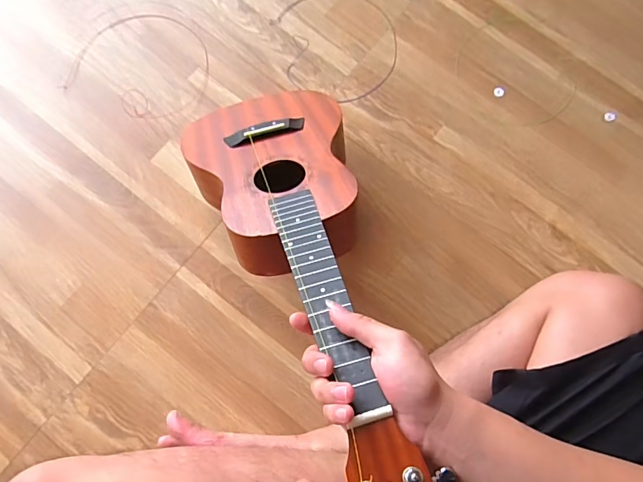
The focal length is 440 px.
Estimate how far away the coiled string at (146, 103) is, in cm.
68.3
